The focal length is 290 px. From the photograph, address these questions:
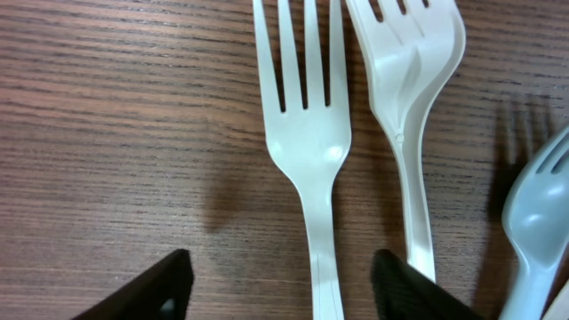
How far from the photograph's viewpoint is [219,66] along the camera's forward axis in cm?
8.8

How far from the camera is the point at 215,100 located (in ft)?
0.30

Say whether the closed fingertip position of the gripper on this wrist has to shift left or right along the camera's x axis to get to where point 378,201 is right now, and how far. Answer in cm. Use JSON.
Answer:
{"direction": "right", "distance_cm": 3.5}

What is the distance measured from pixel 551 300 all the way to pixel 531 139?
0.248 ft

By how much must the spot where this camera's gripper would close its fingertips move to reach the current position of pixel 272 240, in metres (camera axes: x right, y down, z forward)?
(-0.004, -0.004, 0.014)

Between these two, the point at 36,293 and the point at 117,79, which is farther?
the point at 36,293

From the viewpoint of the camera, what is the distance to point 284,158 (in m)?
0.10

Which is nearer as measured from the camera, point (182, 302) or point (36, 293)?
point (182, 302)

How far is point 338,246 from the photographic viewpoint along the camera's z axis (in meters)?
0.11

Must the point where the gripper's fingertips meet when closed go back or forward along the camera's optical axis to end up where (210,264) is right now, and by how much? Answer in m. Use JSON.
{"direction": "forward", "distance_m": 0.018}

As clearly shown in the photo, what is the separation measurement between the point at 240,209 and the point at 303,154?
0.03m

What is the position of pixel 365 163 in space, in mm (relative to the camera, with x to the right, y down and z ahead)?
(28, 1, 98)

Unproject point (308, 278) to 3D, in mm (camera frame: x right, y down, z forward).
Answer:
(9, 47, 116)

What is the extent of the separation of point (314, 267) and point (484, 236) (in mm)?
66

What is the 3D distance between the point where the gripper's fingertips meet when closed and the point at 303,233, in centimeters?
1.7

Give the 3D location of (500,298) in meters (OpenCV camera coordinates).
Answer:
(0.090, 0.057, 0.119)

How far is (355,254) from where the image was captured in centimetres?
11.2

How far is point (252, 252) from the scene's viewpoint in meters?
0.11

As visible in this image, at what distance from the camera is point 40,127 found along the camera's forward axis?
9.4 cm

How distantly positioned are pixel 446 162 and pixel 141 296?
0.323ft

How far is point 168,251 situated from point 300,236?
51 millimetres

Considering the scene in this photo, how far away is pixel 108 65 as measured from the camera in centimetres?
8.8

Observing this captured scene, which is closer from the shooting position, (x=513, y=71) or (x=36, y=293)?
(x=513, y=71)

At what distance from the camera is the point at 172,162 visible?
0.10 metres

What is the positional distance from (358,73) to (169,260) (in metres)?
0.08
